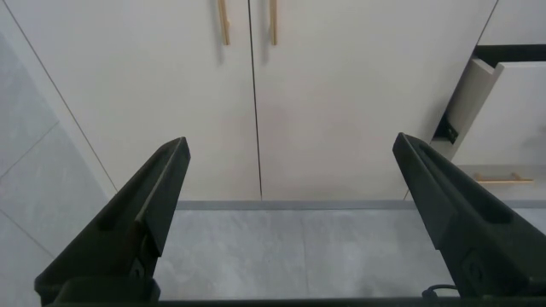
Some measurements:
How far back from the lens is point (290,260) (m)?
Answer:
0.750 meters
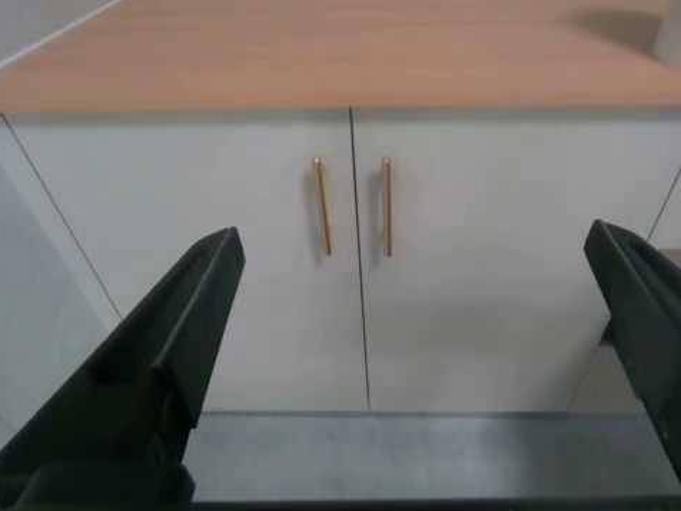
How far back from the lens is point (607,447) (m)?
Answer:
0.923 meters
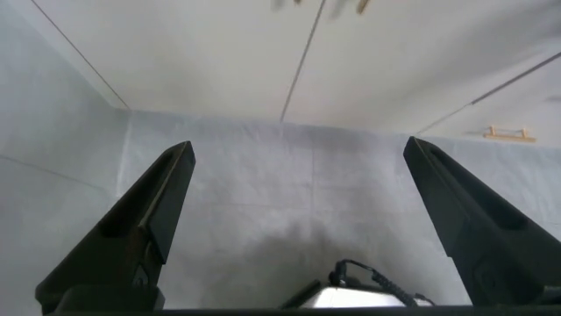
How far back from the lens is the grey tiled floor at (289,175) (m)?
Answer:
0.864 meters
